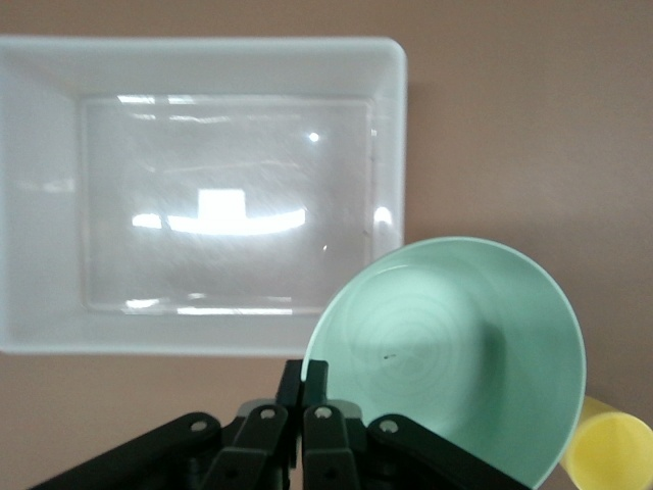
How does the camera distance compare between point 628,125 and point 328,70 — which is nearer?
point 328,70

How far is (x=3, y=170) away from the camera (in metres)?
0.31

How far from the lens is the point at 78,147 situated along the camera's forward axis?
1.285 feet

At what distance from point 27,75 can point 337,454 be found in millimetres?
392

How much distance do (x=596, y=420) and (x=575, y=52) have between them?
345 mm

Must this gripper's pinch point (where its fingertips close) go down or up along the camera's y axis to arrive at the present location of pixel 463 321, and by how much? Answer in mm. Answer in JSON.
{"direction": "up", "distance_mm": 26}

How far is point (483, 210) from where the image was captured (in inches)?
15.65

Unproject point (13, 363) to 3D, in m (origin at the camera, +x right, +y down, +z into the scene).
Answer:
(-0.329, 0.119, 0.408)

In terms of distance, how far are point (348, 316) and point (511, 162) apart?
292 millimetres

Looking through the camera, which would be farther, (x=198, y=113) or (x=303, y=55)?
(x=198, y=113)

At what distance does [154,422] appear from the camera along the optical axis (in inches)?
16.23

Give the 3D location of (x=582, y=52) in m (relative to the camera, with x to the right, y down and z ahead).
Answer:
(0.250, -0.195, 0.388)

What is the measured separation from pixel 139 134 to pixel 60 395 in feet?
0.93

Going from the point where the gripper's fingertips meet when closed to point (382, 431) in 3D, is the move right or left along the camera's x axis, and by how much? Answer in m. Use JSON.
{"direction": "right", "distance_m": 0.025}

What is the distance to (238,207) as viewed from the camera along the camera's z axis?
0.40m

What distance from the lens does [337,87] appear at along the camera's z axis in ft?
1.19

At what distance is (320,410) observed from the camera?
0.390 feet

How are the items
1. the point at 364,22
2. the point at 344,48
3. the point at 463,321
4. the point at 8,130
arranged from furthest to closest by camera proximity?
the point at 364,22 > the point at 8,130 > the point at 344,48 > the point at 463,321

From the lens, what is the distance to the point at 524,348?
183 millimetres

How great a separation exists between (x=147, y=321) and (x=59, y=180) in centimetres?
15.7

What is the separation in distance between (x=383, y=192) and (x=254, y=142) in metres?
0.14

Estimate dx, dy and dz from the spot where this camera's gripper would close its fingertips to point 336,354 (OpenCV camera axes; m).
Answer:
(0.013, -0.012, 0.026)

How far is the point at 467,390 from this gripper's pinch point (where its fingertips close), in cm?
9.1

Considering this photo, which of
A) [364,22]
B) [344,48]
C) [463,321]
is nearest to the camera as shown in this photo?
[463,321]

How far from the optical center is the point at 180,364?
0.41 m

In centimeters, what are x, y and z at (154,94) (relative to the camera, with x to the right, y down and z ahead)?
(-17.2, -15.2, 38.6)

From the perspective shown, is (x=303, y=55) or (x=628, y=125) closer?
(x=303, y=55)
